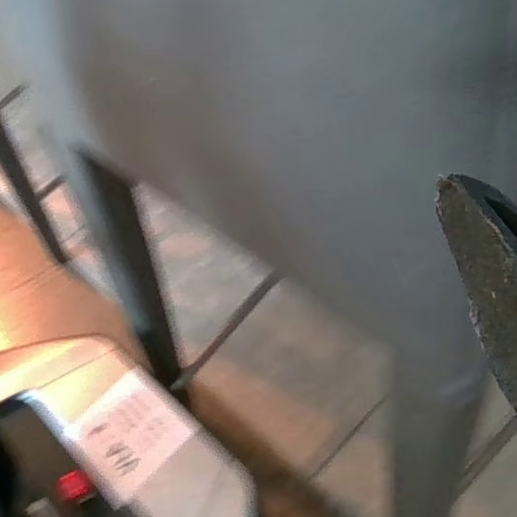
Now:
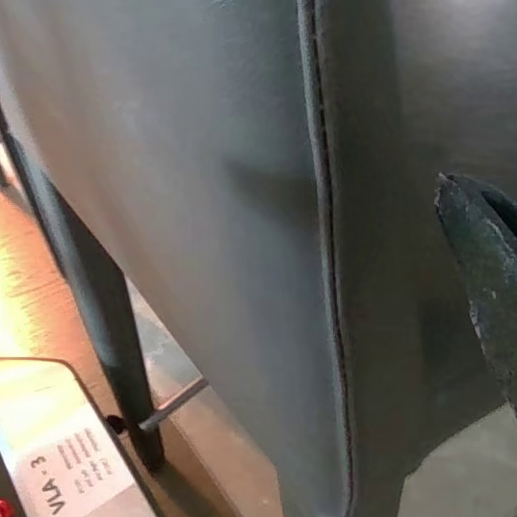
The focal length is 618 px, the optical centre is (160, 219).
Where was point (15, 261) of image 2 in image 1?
[5, 256]
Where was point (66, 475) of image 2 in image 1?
[132, 434]
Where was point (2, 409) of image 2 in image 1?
[51, 387]
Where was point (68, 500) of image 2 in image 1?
[142, 456]
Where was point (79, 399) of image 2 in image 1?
[126, 364]
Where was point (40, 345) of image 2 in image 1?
[50, 330]
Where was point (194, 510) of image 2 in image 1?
[236, 452]
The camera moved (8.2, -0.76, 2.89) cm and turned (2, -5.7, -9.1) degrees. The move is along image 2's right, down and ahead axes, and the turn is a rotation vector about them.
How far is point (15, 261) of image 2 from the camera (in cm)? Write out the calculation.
In image 1: (5, 256)
Lens distortion: small
With the camera's turn undone = (5, 256) rotated by (-2, 5.7, 9.1) degrees = (63, 257)
Shift in x = 63 - 15 = 48 px
Pixels from centre = 63 - 160 = -97 px
Depth = (focal length * move right - pixels from centre * move ahead) / shift = (618 * 8.2 - (-97) * 2.89) / 48 = (5067.6 - (-280.33)) / 48 = 5347.93 / 48 = 111.4 cm
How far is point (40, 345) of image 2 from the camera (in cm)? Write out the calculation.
In image 1: (50, 330)
Lens distortion: small
With the camera's turn undone = (50, 330) rotated by (-2, 5.7, 9.1) degrees = (94, 337)
Shift in x = 94 - 40 = 54 px
Pixels from centre = 94 - 160 = -66 px
Depth = (focal length * move right - pixels from centre * move ahead) / shift = (618 * 8.2 - (-66) * 2.89) / 54 = (5067.6 - (-190.74)) / 54 = 5258.34 / 54 = 97.4 cm
